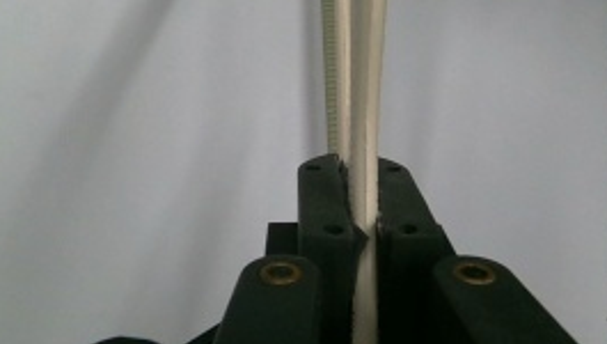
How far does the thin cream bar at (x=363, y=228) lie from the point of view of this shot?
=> 91 millimetres.
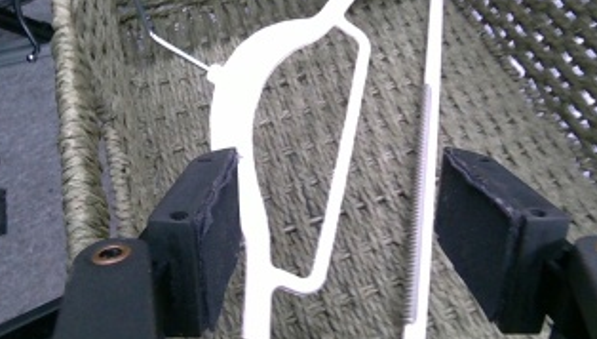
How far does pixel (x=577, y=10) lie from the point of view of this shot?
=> 226 millimetres.
